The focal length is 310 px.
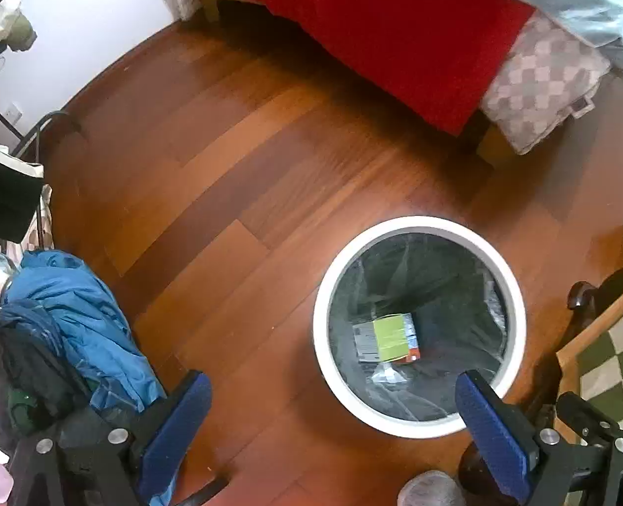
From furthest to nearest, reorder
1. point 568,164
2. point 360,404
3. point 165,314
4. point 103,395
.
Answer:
point 568,164 → point 165,314 → point 103,395 → point 360,404

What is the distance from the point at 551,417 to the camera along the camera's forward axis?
0.354 metres

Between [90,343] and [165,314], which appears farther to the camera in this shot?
[165,314]

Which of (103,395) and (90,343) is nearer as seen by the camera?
(103,395)

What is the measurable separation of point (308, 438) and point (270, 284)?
319 mm

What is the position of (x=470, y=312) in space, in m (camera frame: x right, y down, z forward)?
(0.220, 0.079, 0.372)

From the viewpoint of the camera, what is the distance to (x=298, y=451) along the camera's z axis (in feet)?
1.609

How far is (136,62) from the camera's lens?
103.5 centimetres

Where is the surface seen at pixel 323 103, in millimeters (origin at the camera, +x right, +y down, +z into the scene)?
(28, -432, 793)

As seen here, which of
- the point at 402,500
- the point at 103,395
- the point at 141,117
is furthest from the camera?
the point at 141,117

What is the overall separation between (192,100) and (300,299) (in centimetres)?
75.4

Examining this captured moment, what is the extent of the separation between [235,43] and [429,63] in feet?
2.693

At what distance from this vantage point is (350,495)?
1.467 ft

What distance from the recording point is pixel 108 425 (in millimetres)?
307

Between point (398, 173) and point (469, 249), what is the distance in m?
0.406

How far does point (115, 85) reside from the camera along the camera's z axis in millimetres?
982

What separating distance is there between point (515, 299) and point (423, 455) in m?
0.386

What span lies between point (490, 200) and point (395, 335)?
449mm

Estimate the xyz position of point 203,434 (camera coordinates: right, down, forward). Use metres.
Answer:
(-0.230, 0.364, 0.511)

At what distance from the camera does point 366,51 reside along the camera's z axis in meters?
0.634

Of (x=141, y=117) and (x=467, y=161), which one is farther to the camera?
(x=141, y=117)

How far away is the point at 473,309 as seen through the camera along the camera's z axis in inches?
14.31

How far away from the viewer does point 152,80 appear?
943 millimetres
